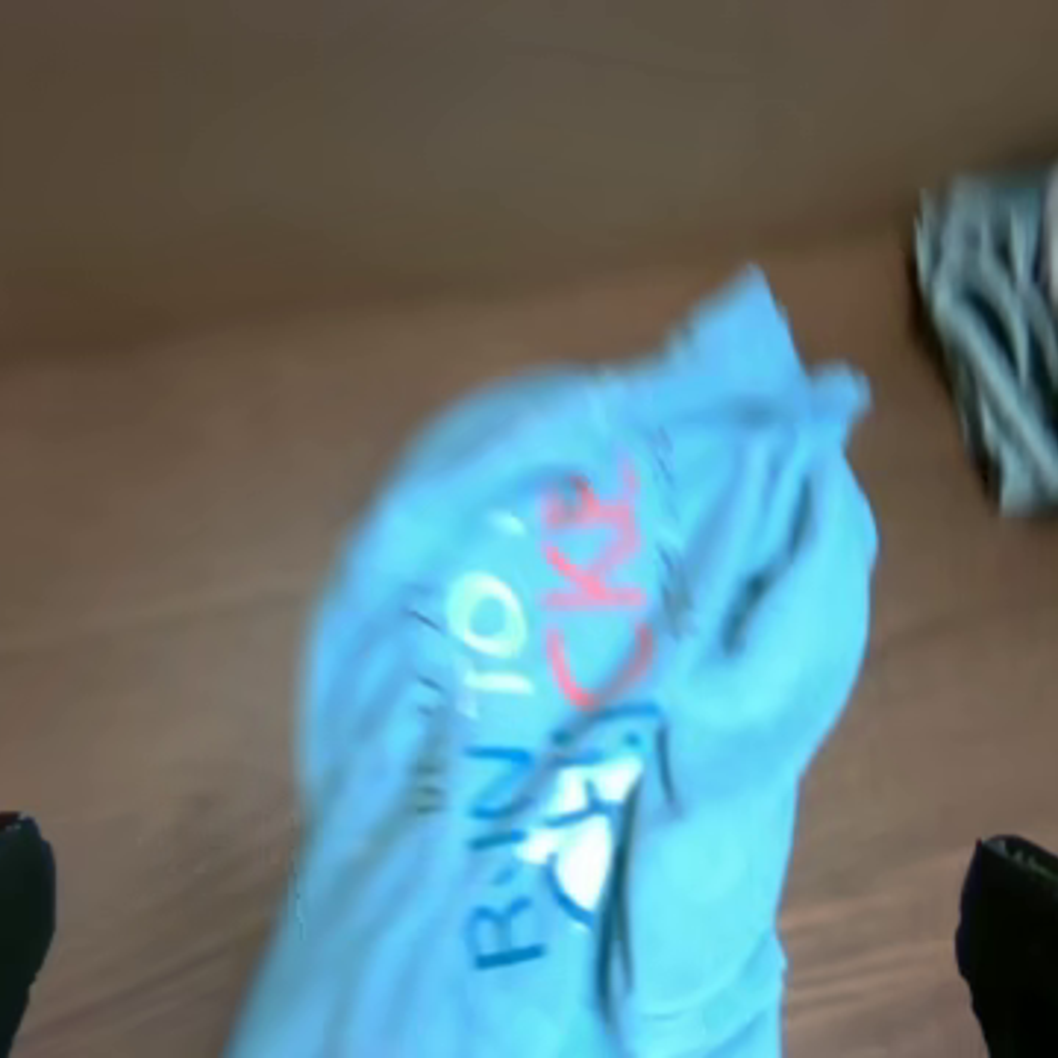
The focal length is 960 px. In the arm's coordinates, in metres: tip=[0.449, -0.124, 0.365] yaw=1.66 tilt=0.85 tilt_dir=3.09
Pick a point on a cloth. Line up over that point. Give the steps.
Cloth: at (586, 642)
Where the gripper would land: (380, 906)
Gap right in the image ≈ 0.092 m
Gap up in the image ≈ 0.123 m
Image right, in the arm's axes = (cos(yaw), sin(yaw)) = (cos(1.66), sin(1.66)) = (-0.089, 0.996)
Image up, in the arm's axes = (-sin(yaw), cos(yaw)) = (-0.996, -0.089)
Move = gap right × image right + gap up × image up = 0.092 × (-0.089, 0.996) + 0.123 × (-0.996, -0.089) = (-0.131, 0.081) m
Target = tip + move = (0.449, -0.124) + (-0.131, 0.081) = (0.318, -0.043) m
Distance to move = √((-0.131)² + 0.081²) = 0.154 m
Already lined up (within 0.02 m)? 0.154 ≥ 0.02, so no
